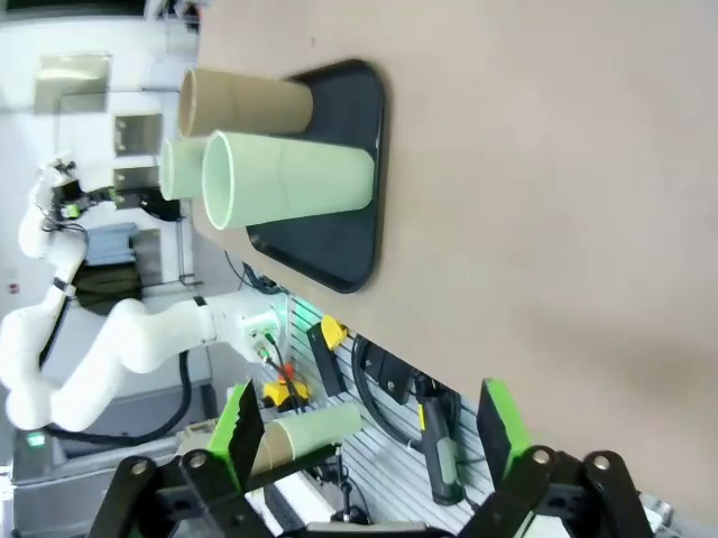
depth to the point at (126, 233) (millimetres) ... 3524
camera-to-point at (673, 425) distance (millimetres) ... 204
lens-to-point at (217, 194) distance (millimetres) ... 371
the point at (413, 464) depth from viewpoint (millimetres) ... 646
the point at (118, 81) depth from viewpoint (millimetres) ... 3064
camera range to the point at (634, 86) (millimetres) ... 200
